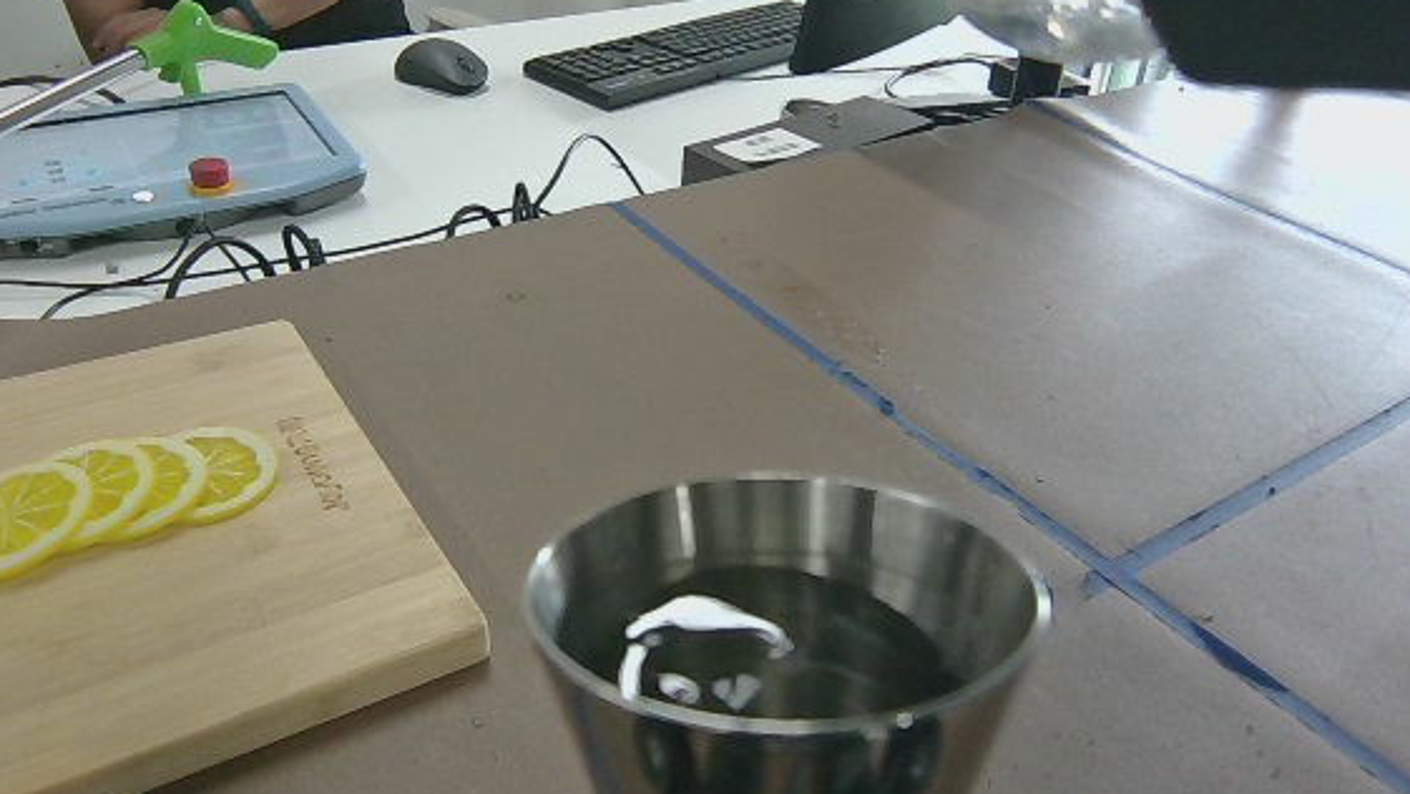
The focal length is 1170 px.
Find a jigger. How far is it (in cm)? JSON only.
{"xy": [785, 654], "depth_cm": 14.5}
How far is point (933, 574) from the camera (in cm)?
14.2
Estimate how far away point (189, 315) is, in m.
0.606
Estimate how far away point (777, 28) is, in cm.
142.1
